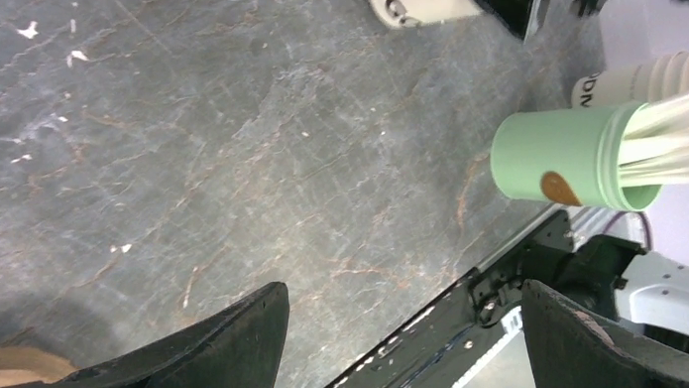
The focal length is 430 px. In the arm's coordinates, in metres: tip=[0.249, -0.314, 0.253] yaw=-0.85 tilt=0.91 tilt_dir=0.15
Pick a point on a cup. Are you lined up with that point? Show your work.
Cup: pixel (554, 146)
Where the gripper would land, going straight down: (231, 222)
Error right in the image ≈ 0.299 m
Error up in the image ≈ 0.065 m
Image right, in the arm's axes = (cos(yaw), sin(yaw)) = (cos(-0.85), sin(-0.85)) = (0.660, -0.751)
Image up, in the arm's axes = (-sin(yaw), cos(yaw)) = (0.751, 0.660)
Move = error right × image right + error up × image up = 0.299 × (0.660, -0.751) + 0.065 × (0.751, 0.660) = (0.246, -0.182) m
New position = tip + move = (0.249, -0.314) + (0.246, -0.182) = (0.495, -0.496) m
Length of the move = √(0.246² + (-0.182)²) = 0.306 m
Lined up (within 0.02 m)? 0.306 ≥ 0.02, so no
